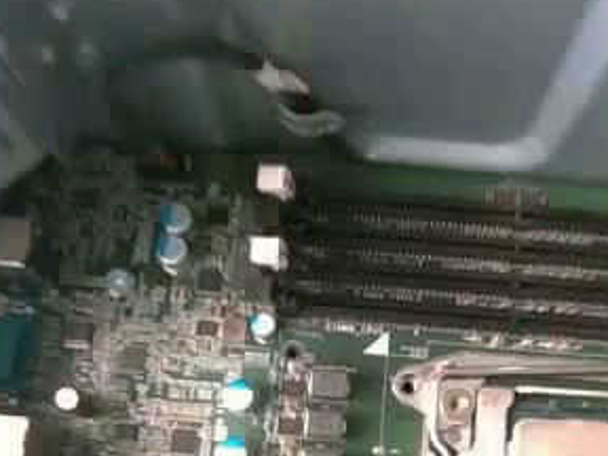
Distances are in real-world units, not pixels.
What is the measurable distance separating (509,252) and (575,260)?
19mm

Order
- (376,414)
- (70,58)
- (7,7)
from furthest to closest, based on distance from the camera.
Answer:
1. (376,414)
2. (70,58)
3. (7,7)

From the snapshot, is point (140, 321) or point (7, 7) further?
point (140, 321)

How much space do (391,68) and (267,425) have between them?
9.9 centimetres

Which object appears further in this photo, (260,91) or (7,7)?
(260,91)

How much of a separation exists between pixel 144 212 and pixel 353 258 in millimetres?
61

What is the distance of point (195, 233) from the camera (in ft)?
0.79

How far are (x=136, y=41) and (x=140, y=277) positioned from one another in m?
0.07

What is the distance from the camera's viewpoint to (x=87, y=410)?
222mm

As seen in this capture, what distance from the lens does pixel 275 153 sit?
0.25m

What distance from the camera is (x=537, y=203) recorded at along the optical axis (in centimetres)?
23.6

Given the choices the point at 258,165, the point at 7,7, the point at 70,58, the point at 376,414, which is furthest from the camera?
the point at 258,165

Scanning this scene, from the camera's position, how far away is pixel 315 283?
23.3 cm

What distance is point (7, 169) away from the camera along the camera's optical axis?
0.19 metres

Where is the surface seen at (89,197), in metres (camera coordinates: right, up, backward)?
(-0.061, 0.008, -0.245)

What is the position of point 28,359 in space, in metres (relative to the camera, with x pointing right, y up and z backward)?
(-0.074, -0.036, -0.231)

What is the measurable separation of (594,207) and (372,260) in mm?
66

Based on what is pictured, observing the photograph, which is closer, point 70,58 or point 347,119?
point 70,58

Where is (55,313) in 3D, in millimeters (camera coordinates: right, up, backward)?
(-68, -24, -235)

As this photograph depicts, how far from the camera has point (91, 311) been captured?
23.5 centimetres

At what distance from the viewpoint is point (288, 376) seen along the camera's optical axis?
0.23 metres

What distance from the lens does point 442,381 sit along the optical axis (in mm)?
221

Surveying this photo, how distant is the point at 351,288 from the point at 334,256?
10mm
